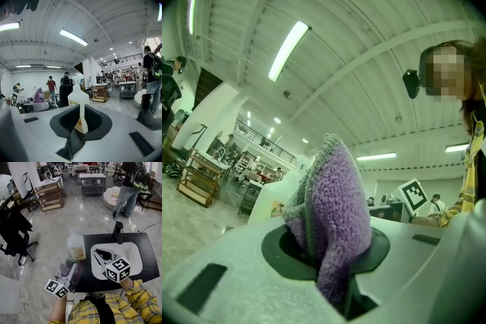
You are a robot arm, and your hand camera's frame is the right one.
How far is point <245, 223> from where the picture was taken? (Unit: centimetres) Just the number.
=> 131
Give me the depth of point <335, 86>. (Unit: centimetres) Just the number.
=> 161
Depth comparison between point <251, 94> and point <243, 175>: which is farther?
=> point <243, 175>
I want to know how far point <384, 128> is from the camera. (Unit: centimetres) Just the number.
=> 210
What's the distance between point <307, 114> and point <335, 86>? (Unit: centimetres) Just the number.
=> 120
